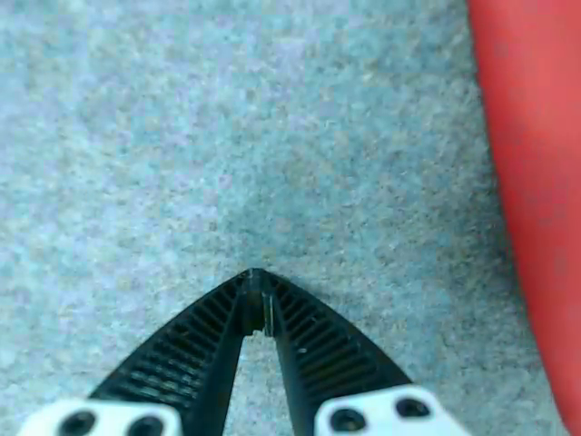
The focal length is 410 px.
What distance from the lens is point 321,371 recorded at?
0.088 m

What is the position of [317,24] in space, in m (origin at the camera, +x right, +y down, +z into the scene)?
(0.009, -0.047, 0.102)

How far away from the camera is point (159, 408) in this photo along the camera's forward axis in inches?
2.97

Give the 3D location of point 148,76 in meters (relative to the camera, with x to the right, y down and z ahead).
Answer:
(-0.034, -0.035, 0.106)

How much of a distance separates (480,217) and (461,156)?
0.063 ft

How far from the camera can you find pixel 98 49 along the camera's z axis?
103 millimetres

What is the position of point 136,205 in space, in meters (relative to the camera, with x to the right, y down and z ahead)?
(-0.040, -0.002, 0.117)

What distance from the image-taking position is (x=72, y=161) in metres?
0.113

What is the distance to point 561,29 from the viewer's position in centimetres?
9.5

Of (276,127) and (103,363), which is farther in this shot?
(103,363)

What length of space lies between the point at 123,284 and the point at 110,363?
2.9cm

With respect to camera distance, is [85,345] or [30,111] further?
[85,345]

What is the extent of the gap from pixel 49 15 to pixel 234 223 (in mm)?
69

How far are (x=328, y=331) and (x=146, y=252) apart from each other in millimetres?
58

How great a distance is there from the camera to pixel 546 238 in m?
0.110

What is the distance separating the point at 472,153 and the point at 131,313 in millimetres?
110

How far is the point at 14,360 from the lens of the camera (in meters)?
0.132

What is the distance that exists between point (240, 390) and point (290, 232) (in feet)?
0.184

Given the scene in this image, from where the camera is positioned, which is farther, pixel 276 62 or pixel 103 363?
pixel 103 363

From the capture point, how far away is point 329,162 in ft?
0.370

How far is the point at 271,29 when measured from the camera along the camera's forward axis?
4.02 inches
